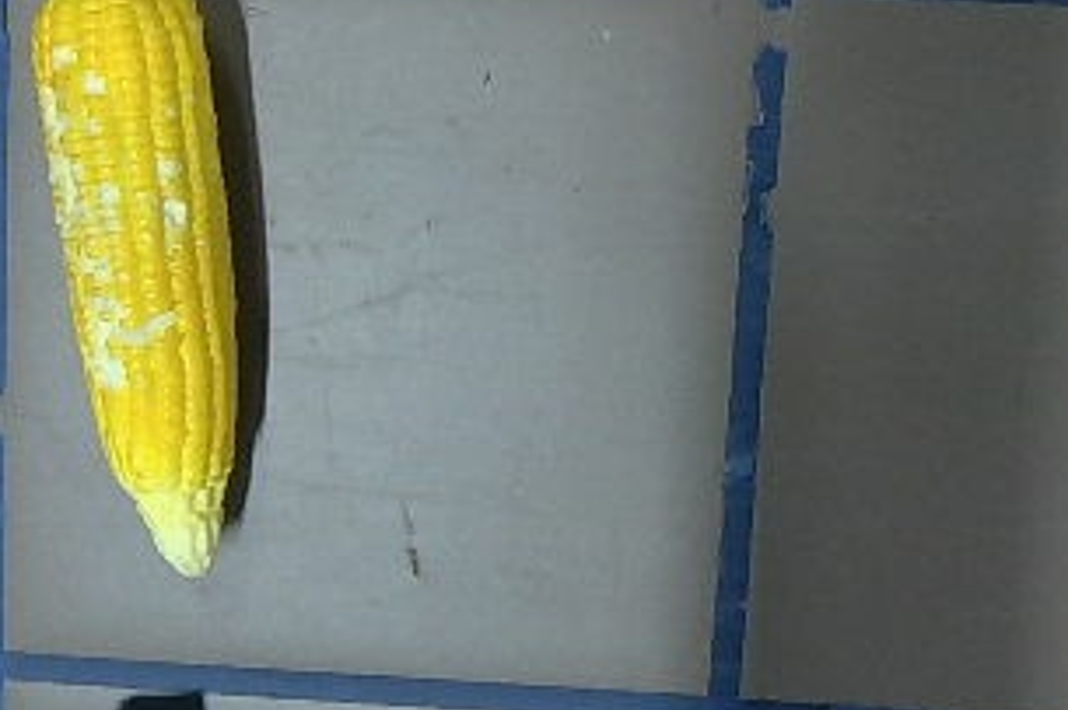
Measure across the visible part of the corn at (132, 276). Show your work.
True size ≈ 4.4 cm
Edges: (71, 285), (227, 263)
Size in pixels = √((227 - 71)² + (285 - 263)²) = 158 px
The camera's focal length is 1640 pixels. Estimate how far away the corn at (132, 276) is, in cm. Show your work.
Depth = focal length × true size / size in pixels = 1640 × 4.4 / 158 = 45.7 cm
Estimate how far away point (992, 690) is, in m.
0.52
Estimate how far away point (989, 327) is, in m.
0.50
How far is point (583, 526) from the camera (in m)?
0.52
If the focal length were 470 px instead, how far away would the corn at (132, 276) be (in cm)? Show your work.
Depth = focal length × true size / size in pixels = 470 × 4.4 / 158 = 13.1 cm
